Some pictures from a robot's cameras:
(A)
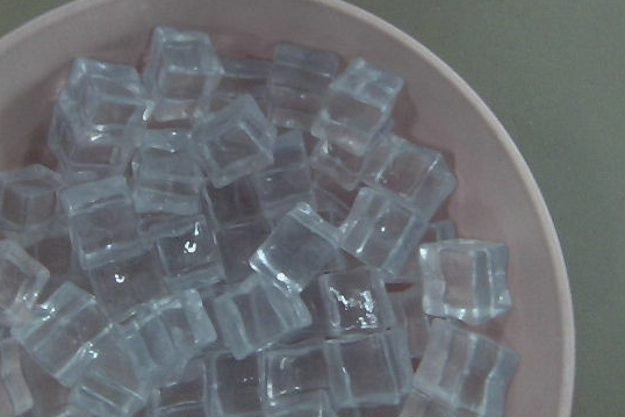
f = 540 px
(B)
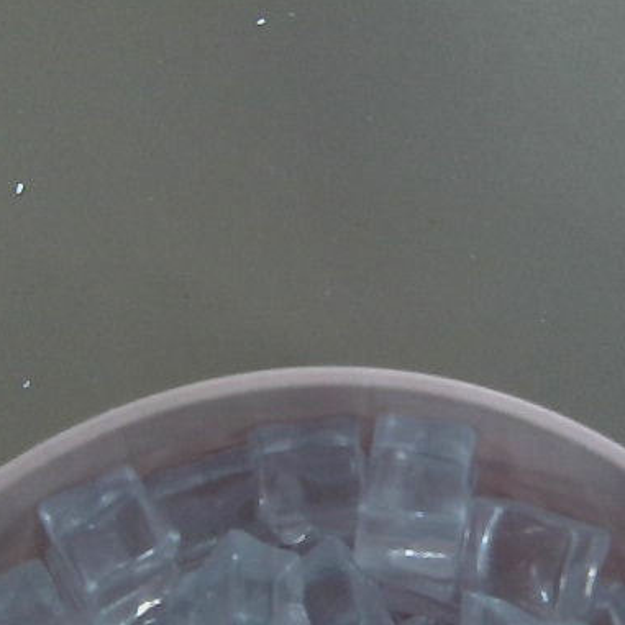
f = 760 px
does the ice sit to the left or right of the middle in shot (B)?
left

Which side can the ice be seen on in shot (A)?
right

